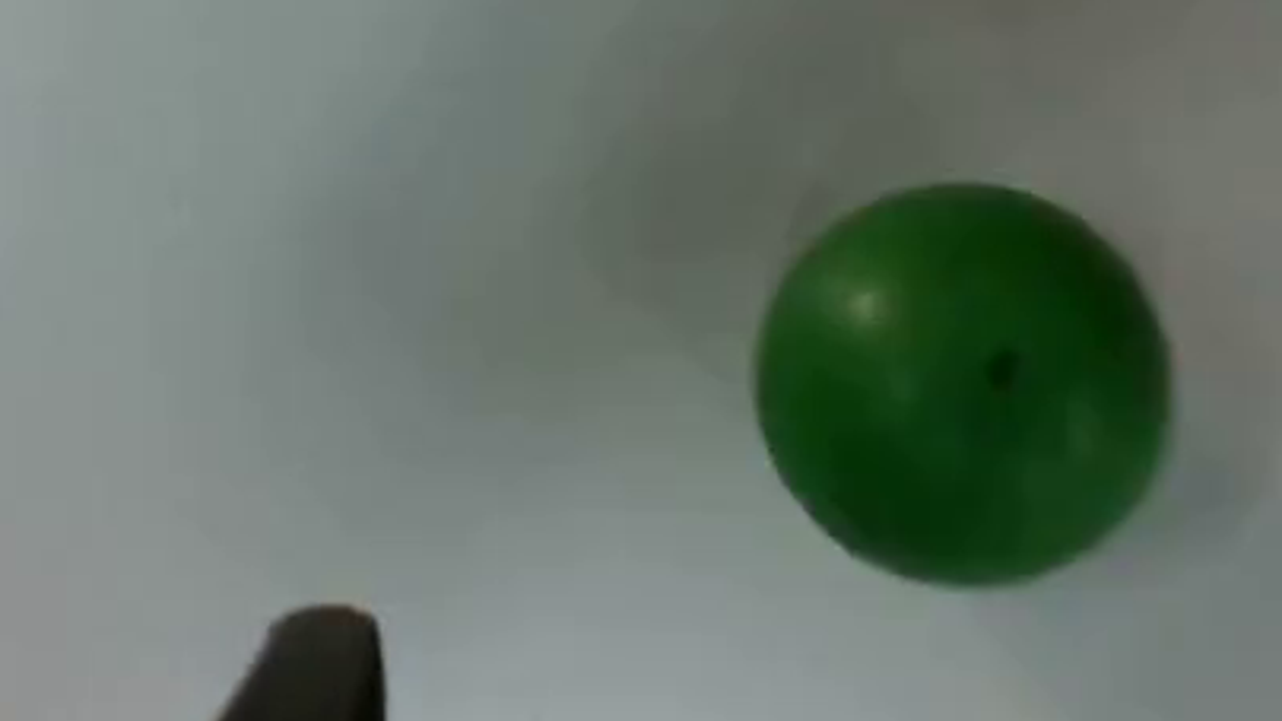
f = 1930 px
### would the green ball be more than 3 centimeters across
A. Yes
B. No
A

